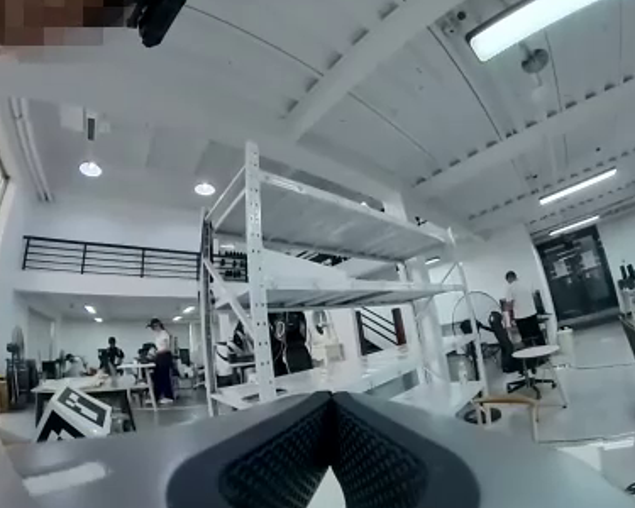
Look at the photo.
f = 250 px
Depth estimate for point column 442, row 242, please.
2042 mm

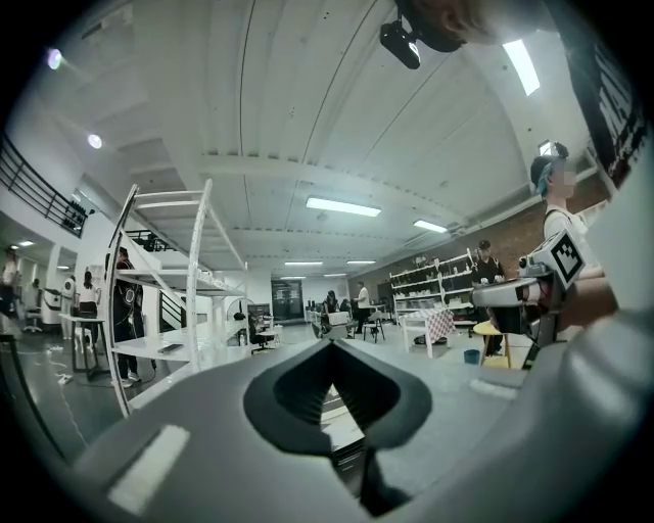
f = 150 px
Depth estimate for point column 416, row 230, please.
3999 mm

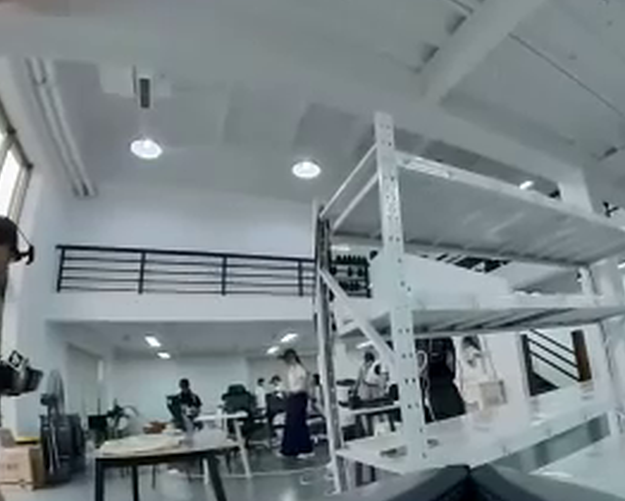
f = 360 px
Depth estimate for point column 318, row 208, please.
1556 mm

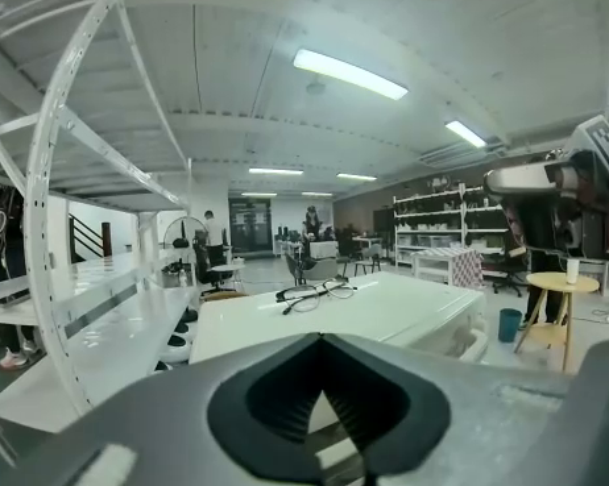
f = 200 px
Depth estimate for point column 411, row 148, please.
3762 mm

